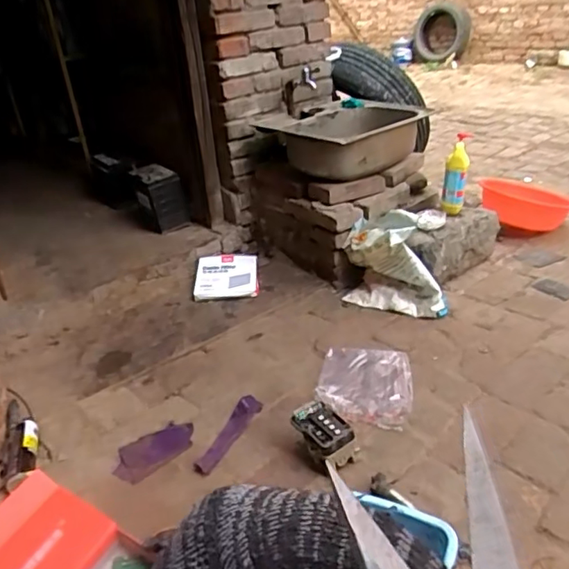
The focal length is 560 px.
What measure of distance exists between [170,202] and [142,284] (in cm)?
32.5

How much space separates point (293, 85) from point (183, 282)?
71.8 cm

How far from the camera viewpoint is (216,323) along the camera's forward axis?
1.59 meters

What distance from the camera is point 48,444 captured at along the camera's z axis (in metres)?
1.26

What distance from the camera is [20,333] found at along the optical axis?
163.8 cm

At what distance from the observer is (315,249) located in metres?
1.74

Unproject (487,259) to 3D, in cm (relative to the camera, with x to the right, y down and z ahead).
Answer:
(63.3, -7.7, 172.8)

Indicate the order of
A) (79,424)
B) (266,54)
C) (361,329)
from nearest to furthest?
(79,424) → (361,329) → (266,54)

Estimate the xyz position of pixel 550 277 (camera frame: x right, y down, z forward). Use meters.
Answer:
(0.778, -0.022, 1.619)

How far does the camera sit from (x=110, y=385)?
4.714ft

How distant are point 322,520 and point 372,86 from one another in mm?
1949

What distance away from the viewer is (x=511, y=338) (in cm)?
138.5

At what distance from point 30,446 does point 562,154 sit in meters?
2.38

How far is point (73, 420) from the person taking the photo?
1321mm

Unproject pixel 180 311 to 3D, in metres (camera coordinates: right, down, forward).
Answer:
(-0.311, 0.082, 1.675)

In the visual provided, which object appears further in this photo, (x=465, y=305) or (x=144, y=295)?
(x=144, y=295)

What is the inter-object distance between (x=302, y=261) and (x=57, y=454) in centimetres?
90.6

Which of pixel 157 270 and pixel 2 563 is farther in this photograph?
pixel 157 270

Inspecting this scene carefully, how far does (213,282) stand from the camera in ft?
5.84

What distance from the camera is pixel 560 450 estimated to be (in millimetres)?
1061

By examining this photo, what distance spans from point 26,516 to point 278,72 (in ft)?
4.53

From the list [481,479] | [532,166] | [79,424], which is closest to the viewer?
[481,479]

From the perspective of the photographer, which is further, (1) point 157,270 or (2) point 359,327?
(1) point 157,270
